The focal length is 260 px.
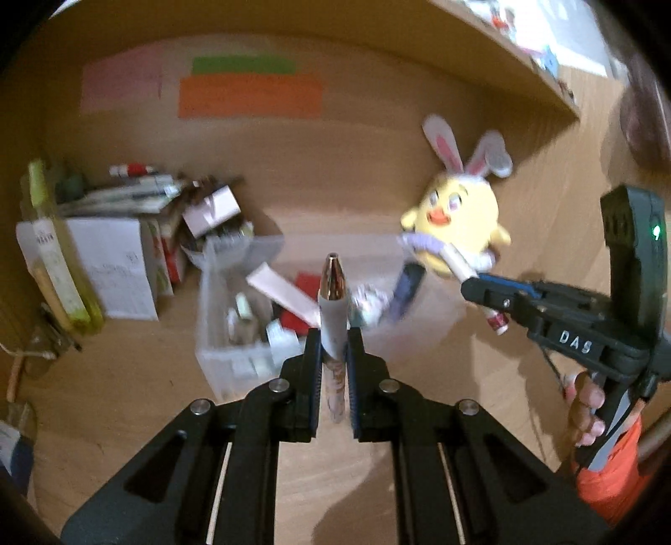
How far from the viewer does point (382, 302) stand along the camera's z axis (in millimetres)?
307

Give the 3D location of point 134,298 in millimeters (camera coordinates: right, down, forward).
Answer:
(-237, 31, 235)

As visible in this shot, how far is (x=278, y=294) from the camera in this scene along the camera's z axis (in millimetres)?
265

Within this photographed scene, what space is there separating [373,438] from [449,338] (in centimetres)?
28.7

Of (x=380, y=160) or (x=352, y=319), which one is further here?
(x=380, y=160)

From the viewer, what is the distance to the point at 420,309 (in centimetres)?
31.6

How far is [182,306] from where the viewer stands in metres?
0.284

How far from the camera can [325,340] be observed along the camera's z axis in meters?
0.106

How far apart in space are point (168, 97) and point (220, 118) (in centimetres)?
8.8

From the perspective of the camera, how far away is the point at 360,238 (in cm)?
34.3

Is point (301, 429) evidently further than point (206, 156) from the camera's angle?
No

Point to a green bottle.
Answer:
[59, 260]

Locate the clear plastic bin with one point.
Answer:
(218,361)

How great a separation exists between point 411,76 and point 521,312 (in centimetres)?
39.4

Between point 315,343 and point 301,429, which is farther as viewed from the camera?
point 315,343

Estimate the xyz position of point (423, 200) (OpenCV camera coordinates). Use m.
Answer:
(0.160, -0.130, 0.438)

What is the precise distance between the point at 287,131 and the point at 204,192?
0.150m

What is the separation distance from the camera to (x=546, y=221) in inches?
11.98

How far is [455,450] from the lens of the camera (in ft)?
0.190
